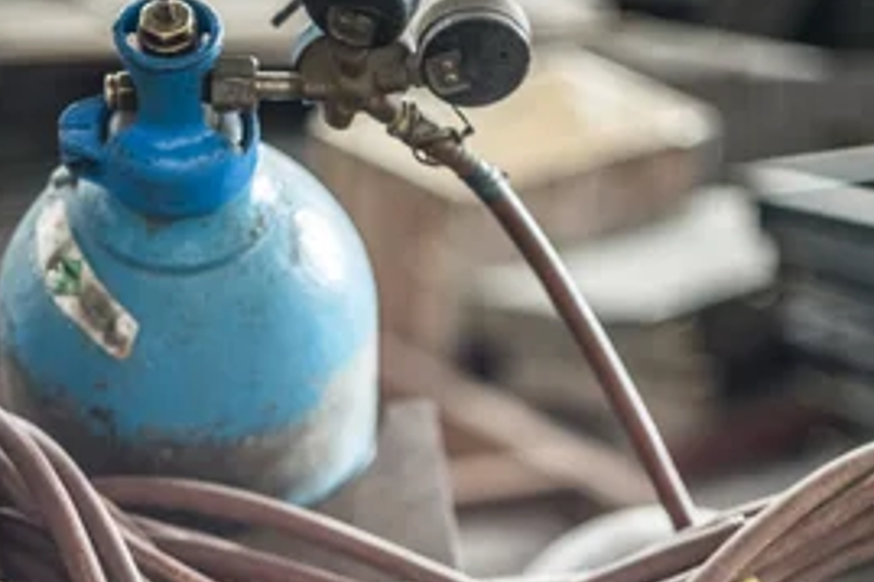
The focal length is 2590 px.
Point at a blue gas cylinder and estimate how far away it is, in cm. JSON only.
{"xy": [193, 291], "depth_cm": 145.1}
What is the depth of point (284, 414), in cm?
148.2
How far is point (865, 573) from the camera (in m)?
1.425
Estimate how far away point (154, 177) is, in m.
1.428
